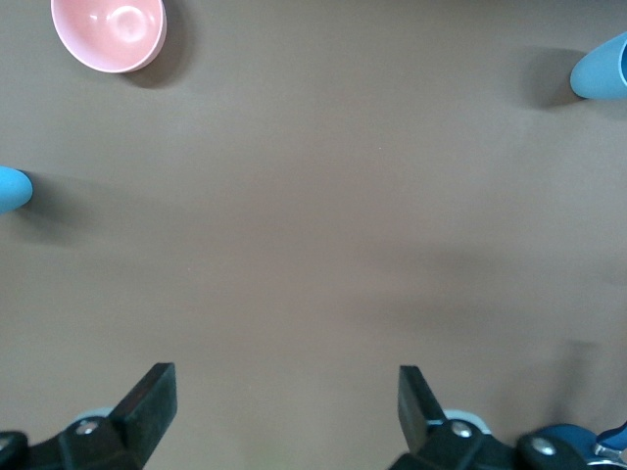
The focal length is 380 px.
Question: What's the distance from my viewpoint to the spot at pixel (x=500, y=245)? (Unit: mm) No need to be exact.
Answer: Estimated at 562mm.

Question: What's the camera depth reading for the spot at pixel (x=548, y=238)? (Unit: mm) No need to be exact.
Answer: Close to 558mm.

Question: Is the camera more than 230mm away from the spot at pixel (x=544, y=163)? Answer yes or no.
Answer: Yes.

Question: If I'm looking through this camera, how far away is the spot at pixel (x=573, y=72)? (Unit: mm) No need to be exact.
Answer: It's about 504mm away.

Question: Check: the spot at pixel (x=265, y=274) nearer than 1000mm to camera? Answer yes or no.
Answer: Yes.

Question: Camera-to-spot at pixel (x=143, y=79) range? (Unit: mm) No need to be exact.
Answer: About 522mm from the camera.

